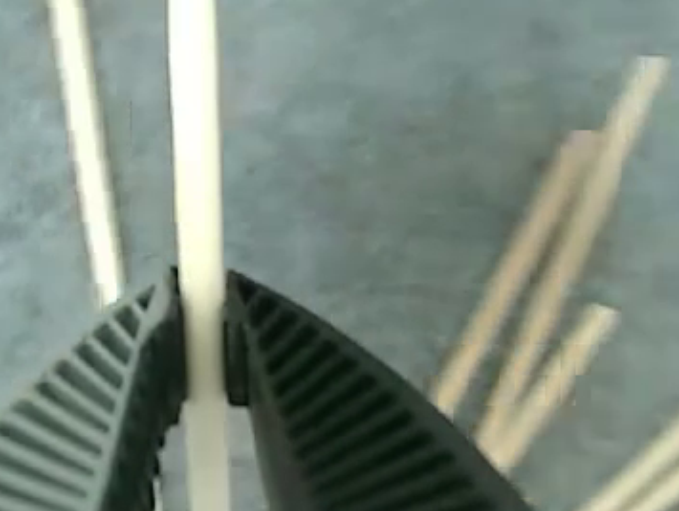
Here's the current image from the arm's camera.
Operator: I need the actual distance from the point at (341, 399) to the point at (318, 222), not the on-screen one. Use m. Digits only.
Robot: 0.129
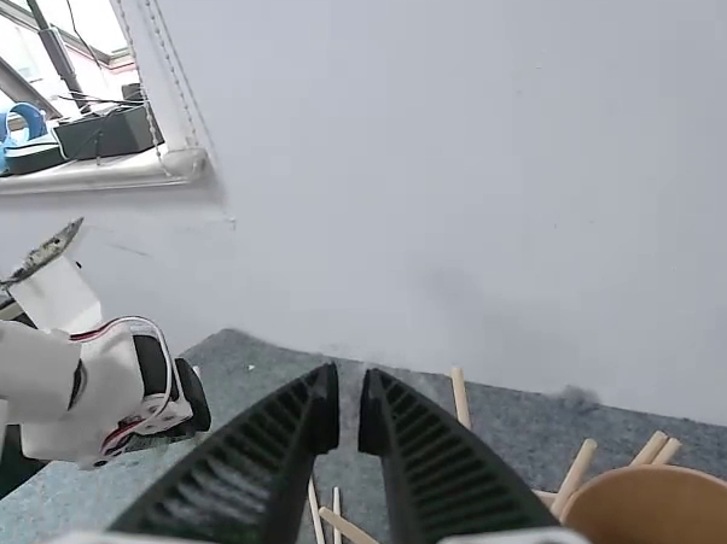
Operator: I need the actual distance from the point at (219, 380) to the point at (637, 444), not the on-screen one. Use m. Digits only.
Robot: 0.472
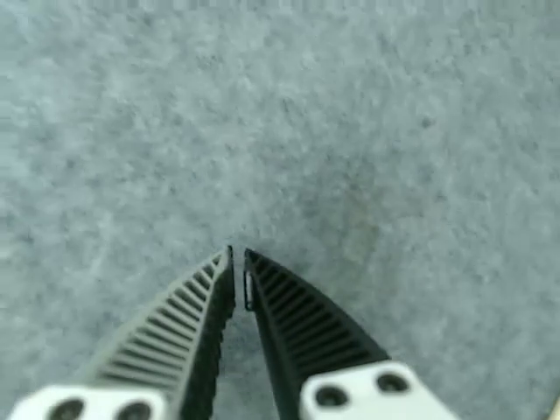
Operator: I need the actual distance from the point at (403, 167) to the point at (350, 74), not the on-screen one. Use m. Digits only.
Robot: 0.043
